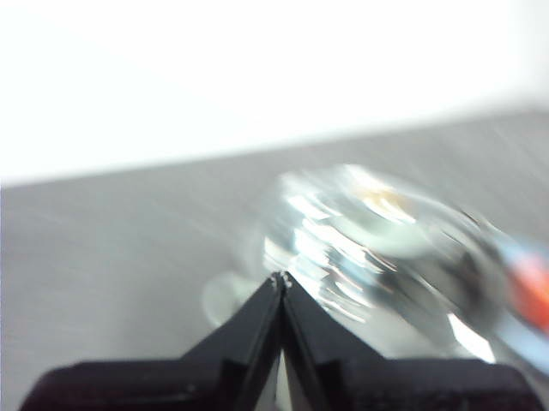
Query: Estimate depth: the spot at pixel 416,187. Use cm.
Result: 70.2
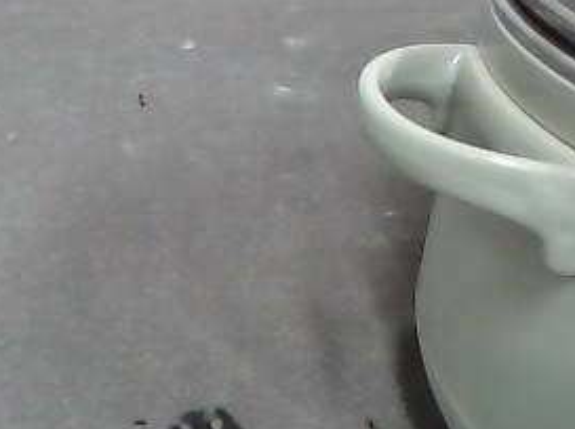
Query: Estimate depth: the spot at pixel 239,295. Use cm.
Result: 35.5
